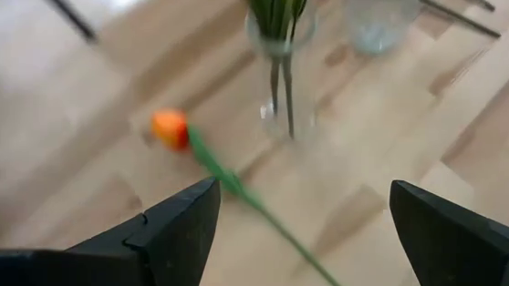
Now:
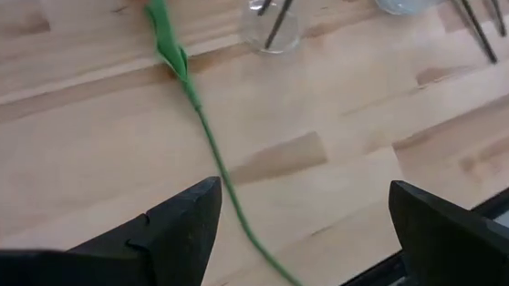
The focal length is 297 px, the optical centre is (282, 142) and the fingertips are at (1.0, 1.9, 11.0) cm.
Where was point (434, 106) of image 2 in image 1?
[462, 104]
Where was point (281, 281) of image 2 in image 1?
out of view
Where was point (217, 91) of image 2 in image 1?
[272, 190]
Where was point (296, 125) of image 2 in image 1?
[343, 184]
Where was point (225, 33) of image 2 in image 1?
[256, 141]
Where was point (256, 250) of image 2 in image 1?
out of view
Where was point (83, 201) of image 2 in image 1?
out of view
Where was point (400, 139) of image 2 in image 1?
[446, 151]
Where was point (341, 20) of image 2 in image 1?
[340, 82]
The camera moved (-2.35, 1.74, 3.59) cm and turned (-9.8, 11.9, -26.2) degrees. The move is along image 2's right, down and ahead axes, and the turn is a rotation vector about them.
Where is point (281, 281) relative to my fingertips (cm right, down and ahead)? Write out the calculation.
Same point in image 1: out of view, so can't triangulate
Depth by eye ≈ 24.2 cm
Right of the camera ≈ -0.1 cm
Down from the camera ≈ 11.5 cm
Offset = (right, down, depth) - fingertips = (-0.1, 11.5, 24.2) - (1.0, 1.9, 11.0) = (-1.1, 9.6, 13.2) cm
Between the fingers? no
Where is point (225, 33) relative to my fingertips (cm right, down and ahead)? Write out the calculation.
Same point in image 1: (256, 141)
Lens distortion: small
Corrected for the turn = (256, 141) rotated by (9.8, -11.9, 26.2) degrees = (208, 64)
Disparity in y = 64 - 33 = 31 px
Pixels from centre = 64 - 142 = -78 px
Depth = (focal length × move down - pixels from centre × move ahead) / disparity = (297 × 1.74 - (-78) × 3.59) / 31 = (516.78 - (-280.02)) / 31 = 796.8 / 31 = 25.7 cm
Right of the camera ≈ -5.0 cm
Down from the camera ≈ -9.6 cm
Offset = (right, down, depth) - fingertips = (-5.0, -9.6, 25.7) - (1.0, 1.9, 11.0) = (-6.0, -11.5, 14.7) cm
Between the fingers? no
